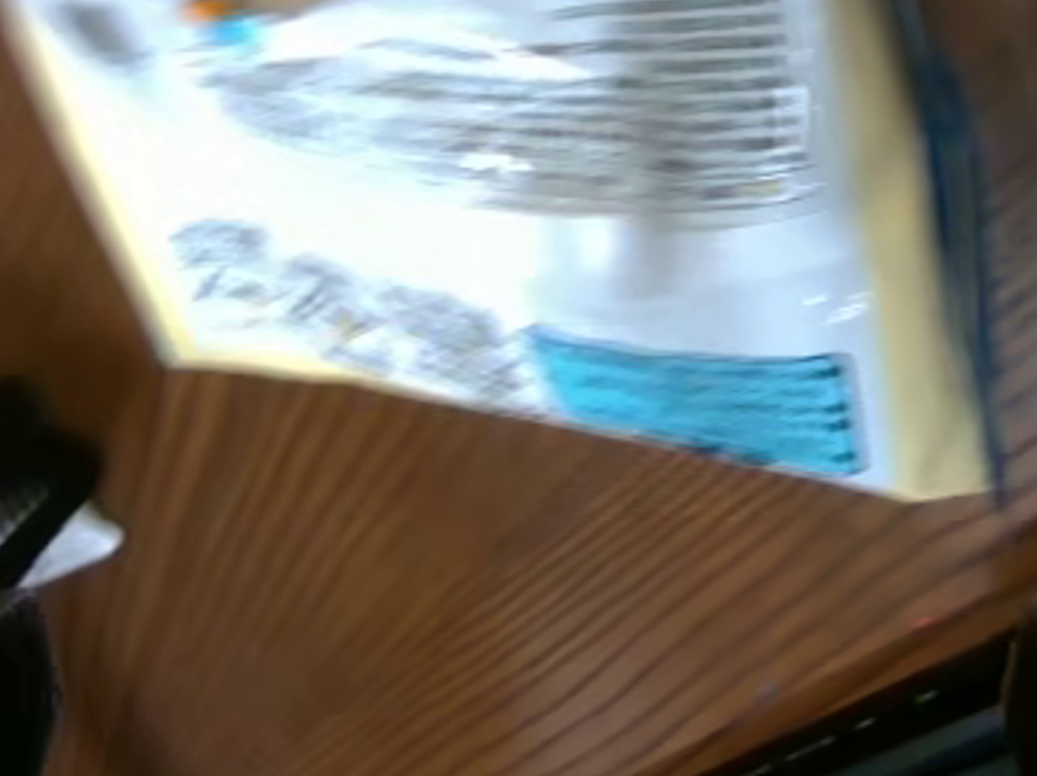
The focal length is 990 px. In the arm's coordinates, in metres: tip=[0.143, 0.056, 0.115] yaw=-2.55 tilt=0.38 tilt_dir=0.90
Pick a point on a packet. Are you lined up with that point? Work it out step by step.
Packet: pixel (485, 120)
Where the gripper would land: (714, 243)
Offset right in the image ≈ -0.041 m
Offset up in the image ≈ 0.016 m
Image right, in the arm's axes = (cos(yaw), sin(yaw)) = (cos(-2.55), sin(-2.55)) = (-0.830, -0.558)
Image up, in the arm's axes = (-sin(yaw), cos(yaw)) = (0.558, -0.830)
Move = offset right × image right + offset up × image up = -0.041 × (-0.830, -0.558) + 0.016 × (0.558, -0.830) = (0.043, 0.010) m
Goal = tip + move = (0.143, 0.056) + (0.043, 0.010) = (0.186, 0.066) m
Length of the move = √(0.043² + 0.010²) = 0.044 m
Lined up (within 0.02 m)? 0.044 ≥ 0.02, so no
